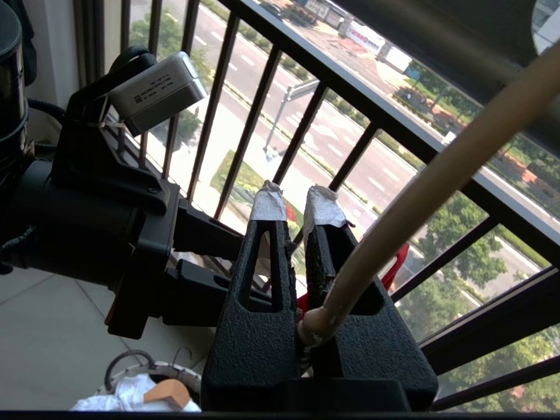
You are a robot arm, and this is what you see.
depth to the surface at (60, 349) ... 1.030m
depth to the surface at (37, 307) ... 1.075m
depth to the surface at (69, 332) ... 1.054m
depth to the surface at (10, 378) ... 0.978m
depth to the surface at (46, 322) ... 1.059m
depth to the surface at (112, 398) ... 0.780m
